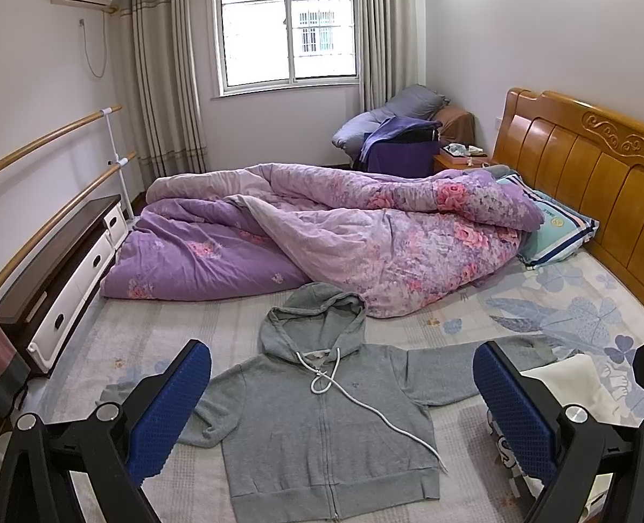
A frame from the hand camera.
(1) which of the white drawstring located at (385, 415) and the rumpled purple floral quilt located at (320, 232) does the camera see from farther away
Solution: the rumpled purple floral quilt
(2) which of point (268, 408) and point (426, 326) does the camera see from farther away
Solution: point (426, 326)
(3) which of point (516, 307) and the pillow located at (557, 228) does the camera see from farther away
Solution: the pillow located at (557, 228)
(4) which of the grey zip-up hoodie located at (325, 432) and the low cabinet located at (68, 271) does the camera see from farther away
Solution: the low cabinet
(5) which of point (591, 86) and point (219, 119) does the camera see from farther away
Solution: point (219, 119)
